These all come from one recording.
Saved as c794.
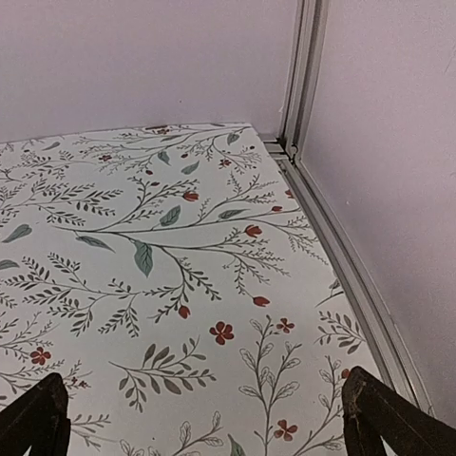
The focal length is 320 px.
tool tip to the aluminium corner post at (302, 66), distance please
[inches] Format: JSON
{"answer_in": 16.3}
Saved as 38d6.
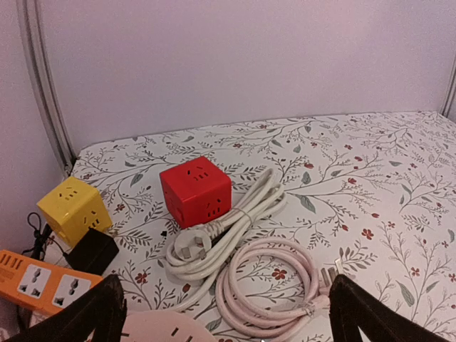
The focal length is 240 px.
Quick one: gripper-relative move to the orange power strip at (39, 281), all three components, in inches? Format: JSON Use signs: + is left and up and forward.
{"left_in": 7.1, "up_in": -3.3, "forward_in": 1.7}
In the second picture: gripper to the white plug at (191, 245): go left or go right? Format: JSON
{"answer": "left"}
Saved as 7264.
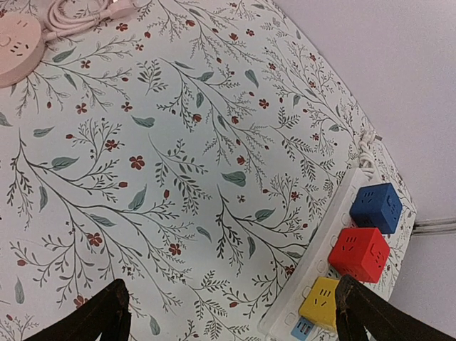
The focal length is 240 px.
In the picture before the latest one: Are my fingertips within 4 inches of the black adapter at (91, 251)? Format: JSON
{"answer": false}
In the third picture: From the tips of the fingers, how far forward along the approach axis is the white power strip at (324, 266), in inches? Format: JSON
{"answer_in": 6.0}
